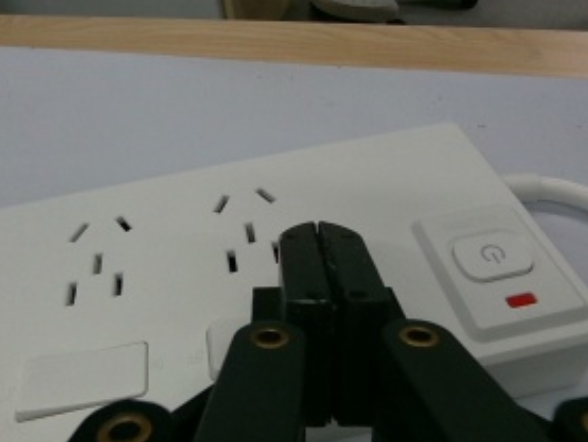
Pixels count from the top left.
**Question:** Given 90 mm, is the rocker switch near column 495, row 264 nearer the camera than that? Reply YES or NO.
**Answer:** NO

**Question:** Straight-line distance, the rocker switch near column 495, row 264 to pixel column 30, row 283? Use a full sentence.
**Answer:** Pixel column 30, row 283 lies at a distance from the rocker switch near column 495, row 264 of about 122 mm.

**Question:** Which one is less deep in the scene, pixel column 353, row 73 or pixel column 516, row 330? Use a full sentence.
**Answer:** In this photo, of pixel column 353, row 73 and pixel column 516, row 330, the one closer to the camera is pixel column 516, row 330.

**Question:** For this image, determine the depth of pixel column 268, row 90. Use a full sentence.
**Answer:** The distance from the camera to pixel column 268, row 90 comes out to 232 mm.

